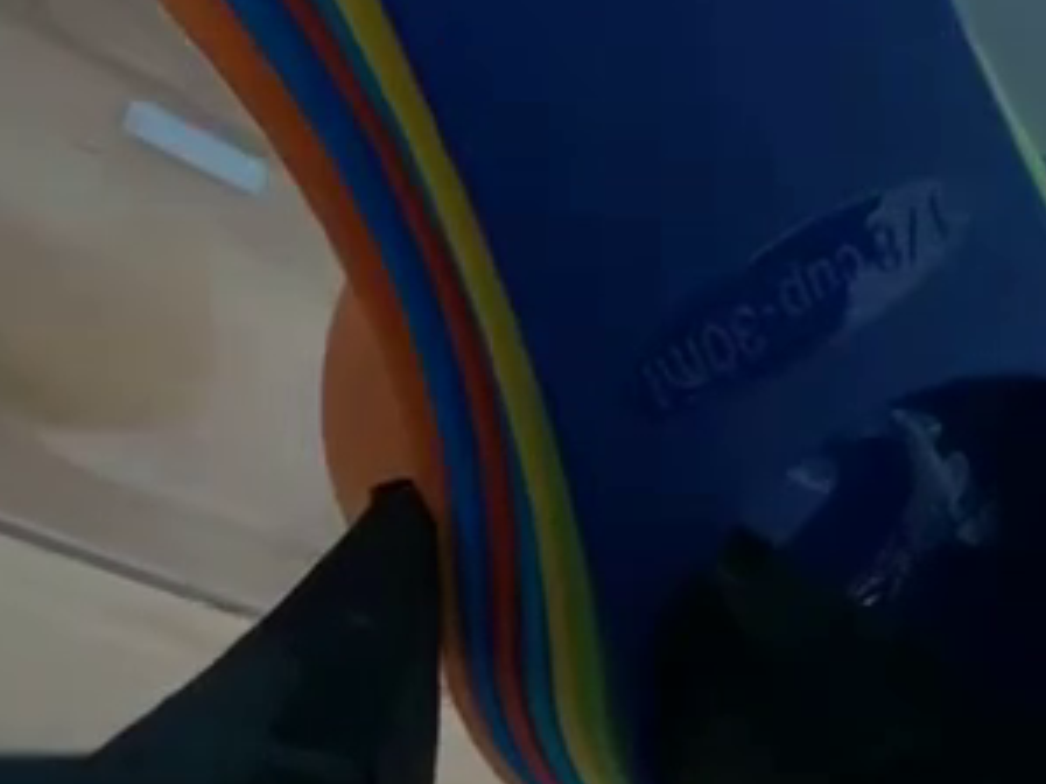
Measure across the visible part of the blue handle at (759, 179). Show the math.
Physical size: about 4.0 cm
Edge pixels: (501, 278), (989, 93)
Size in the image = sqrt((989 - 501)^2 + (278 - 93)^2) = 522 px
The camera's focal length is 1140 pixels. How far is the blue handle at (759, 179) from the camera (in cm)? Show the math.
Distance = focal length * physical size / size in the image = 1140 * 4.0 / 522 = 8.7 cm
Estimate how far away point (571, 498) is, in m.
0.088
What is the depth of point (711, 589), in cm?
8.3
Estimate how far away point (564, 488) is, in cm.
8.8
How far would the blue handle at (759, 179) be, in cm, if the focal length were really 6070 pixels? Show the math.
Distance = focal length * physical size / size in the image = 6070 * 4.0 / 522 = 46.5 cm
